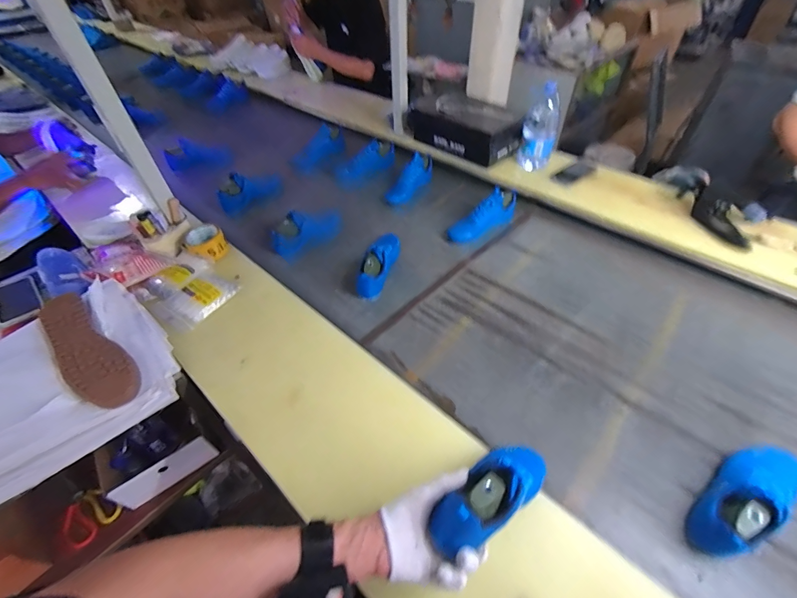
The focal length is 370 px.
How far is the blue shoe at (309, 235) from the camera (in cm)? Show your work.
Edge pixels: (271, 246), (336, 212)
Actual span across the line of sight ≈ 20.1 cm
Span in pixels = sqrt((336 - 271)^2 + (246 - 212)^2) = 73 px
Depth = focal length * actual span / span in pixels = 370 * 20.1 / 73 = 101.9 cm
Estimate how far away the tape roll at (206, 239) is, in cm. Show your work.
Edge pixels: (183, 244), (228, 244)
Actual span across the line of sight ≈ 10.9 cm
Span in pixels = 228 - 183 = 45 px
Depth = focal length * actual span / span in pixels = 370 * 10.9 / 45 = 89.6 cm
